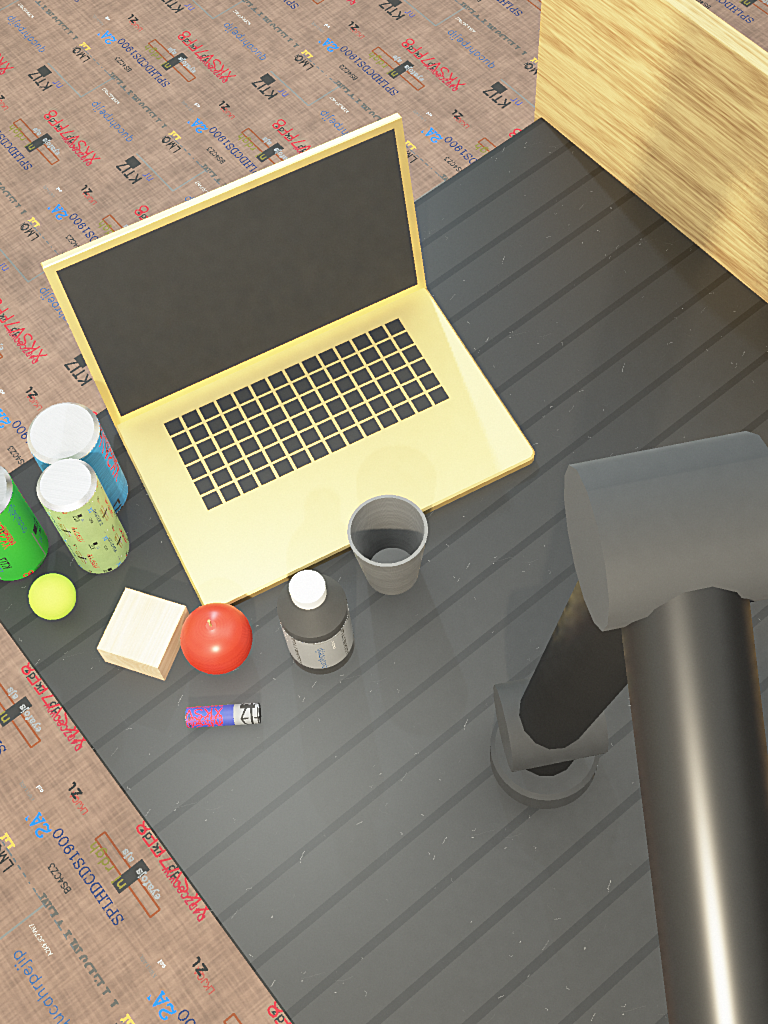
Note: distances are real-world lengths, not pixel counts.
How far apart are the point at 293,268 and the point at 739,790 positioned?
854 mm

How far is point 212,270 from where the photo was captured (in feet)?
4.051

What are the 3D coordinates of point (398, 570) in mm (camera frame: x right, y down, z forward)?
(13, 52, 1165)

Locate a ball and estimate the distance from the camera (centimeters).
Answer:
(52, 596), 120.4 centimeters

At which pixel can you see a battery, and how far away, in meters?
[223, 715], 1.165 meters

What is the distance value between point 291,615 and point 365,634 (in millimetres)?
116

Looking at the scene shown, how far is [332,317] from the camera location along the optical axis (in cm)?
134.8

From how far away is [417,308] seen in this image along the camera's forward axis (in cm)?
136.6

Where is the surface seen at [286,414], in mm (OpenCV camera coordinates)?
(-97, -97, 1315)

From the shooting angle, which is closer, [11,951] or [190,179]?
[11,951]

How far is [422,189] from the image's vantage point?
8.477ft

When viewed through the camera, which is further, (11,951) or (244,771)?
(11,951)

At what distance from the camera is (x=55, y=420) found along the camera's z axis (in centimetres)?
119.5

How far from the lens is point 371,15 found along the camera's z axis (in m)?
2.815

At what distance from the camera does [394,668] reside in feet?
3.923

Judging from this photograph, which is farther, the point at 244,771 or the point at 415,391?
the point at 415,391

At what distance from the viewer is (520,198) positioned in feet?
4.731

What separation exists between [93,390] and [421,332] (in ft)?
3.929

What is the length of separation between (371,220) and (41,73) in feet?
5.867
